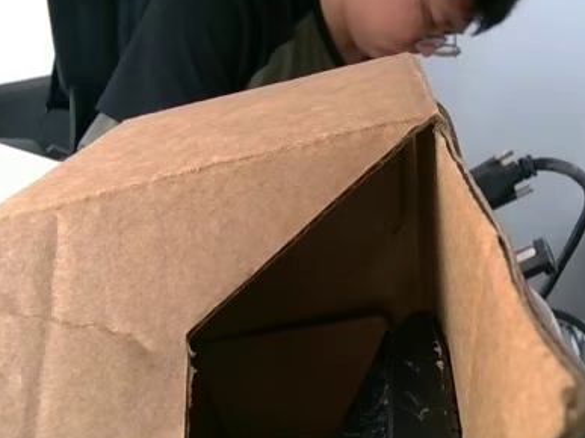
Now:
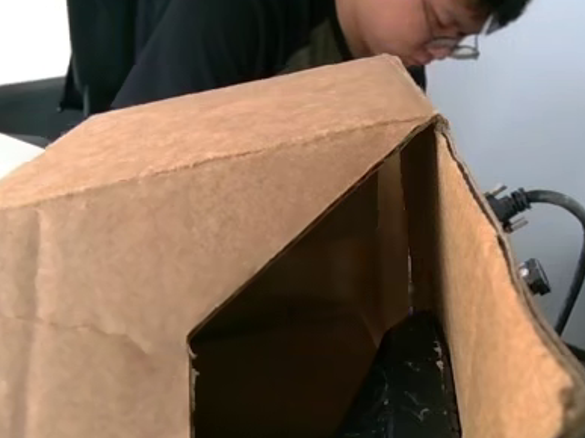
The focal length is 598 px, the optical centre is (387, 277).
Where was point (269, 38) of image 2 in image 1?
[252, 32]
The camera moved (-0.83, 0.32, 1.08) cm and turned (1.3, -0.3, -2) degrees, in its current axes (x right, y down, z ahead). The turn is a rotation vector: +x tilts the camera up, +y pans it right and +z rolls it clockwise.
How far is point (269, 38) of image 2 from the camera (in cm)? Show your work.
Match in image 1: (252, 32)
Lens distortion: small
Without the rotation = (252, 32) rotated by (-1.3, 0.3, 2) degrees = (265, 44)
Shift in y = 44 − 38 = 6 px, too small to triangulate
Depth ≈ 84.5 cm
